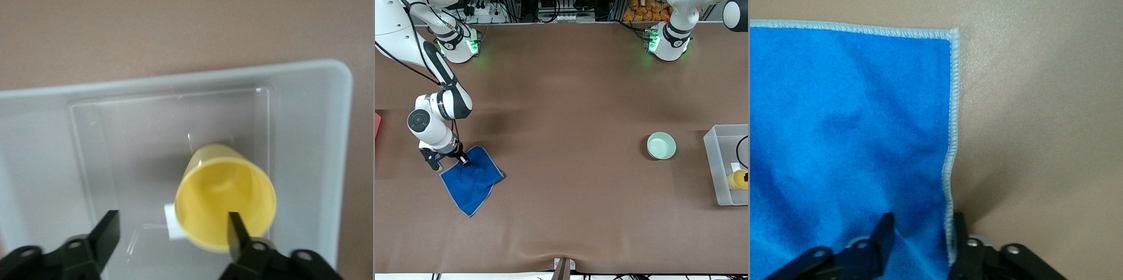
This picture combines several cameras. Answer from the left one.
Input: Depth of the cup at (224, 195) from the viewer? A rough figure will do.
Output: It's roughly 24 centimeters from the lens.
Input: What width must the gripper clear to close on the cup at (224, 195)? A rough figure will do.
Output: Around 8 centimeters, I'd say.
